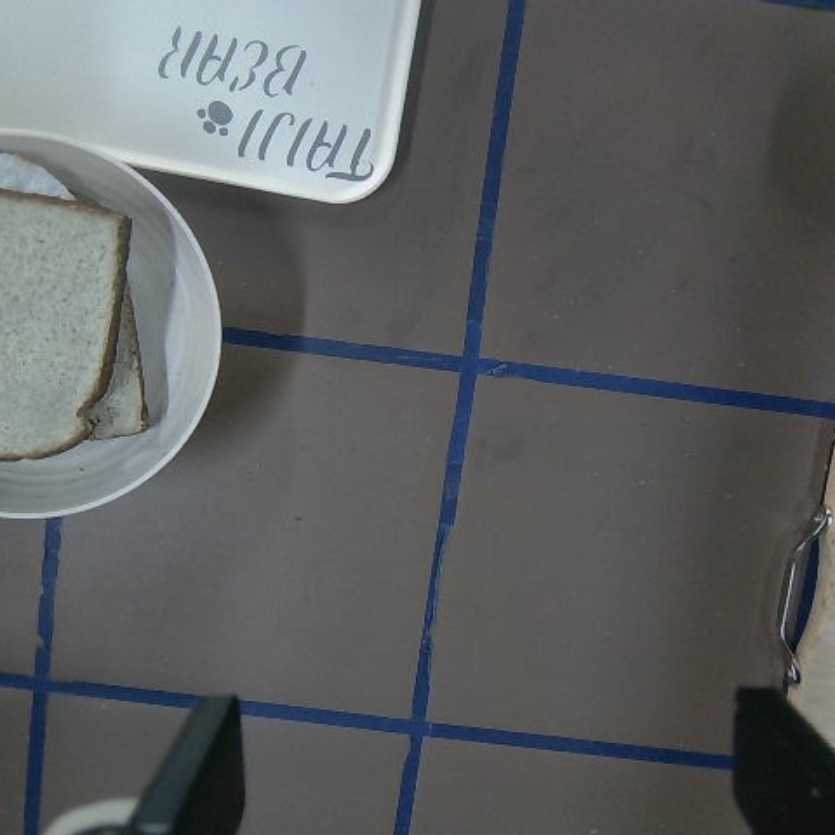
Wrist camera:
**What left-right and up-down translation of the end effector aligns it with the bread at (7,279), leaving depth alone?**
Just 21.9 centimeters left and 9.9 centimeters up.

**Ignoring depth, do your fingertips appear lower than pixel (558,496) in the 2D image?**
Yes.

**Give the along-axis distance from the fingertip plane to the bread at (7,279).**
Looks like 25.3 centimeters.

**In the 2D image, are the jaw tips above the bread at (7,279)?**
No.

